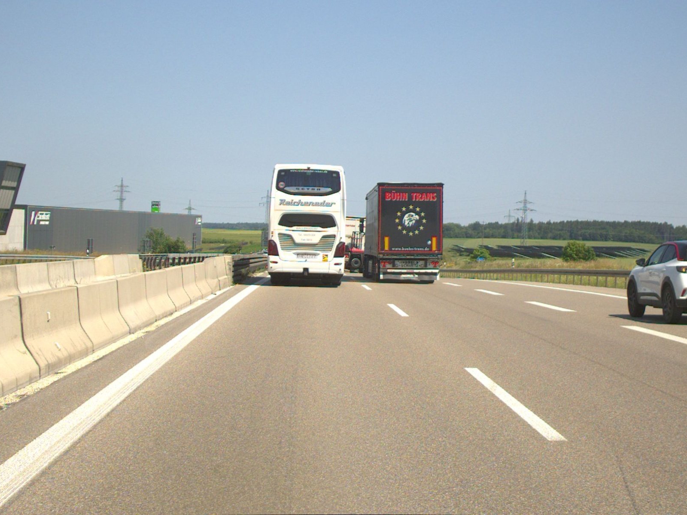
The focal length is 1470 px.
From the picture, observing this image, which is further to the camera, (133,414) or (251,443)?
(133,414)

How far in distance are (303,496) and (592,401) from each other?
5.89m

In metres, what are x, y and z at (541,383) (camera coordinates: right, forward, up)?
(2.08, 15.53, -1.32)

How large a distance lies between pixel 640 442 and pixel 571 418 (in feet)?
5.06

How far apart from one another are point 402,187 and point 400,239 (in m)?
1.99

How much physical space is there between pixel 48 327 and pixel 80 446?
591 cm

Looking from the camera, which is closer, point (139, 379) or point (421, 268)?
point (139, 379)

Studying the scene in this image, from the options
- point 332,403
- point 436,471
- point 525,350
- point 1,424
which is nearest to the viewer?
point 436,471

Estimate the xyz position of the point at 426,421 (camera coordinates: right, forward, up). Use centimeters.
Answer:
(69, 1226, -135)

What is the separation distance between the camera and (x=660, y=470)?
9802mm

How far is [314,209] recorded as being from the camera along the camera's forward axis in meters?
46.7

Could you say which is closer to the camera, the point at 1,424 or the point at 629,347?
the point at 1,424

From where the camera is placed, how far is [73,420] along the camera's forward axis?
12.0 metres

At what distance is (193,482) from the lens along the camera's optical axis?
9061 millimetres

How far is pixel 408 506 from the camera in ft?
27.4

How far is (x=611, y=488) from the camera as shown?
911cm

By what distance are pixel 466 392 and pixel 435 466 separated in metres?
4.73

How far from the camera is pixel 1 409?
41.0 feet

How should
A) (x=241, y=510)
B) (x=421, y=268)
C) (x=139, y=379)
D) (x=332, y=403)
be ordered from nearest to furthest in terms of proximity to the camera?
1. (x=241, y=510)
2. (x=332, y=403)
3. (x=139, y=379)
4. (x=421, y=268)

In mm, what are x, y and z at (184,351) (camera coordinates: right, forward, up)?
(-2046, 18929, -1201)

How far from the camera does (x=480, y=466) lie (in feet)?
32.2

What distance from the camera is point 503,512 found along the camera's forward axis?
8211 mm

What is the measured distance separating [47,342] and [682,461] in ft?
26.5
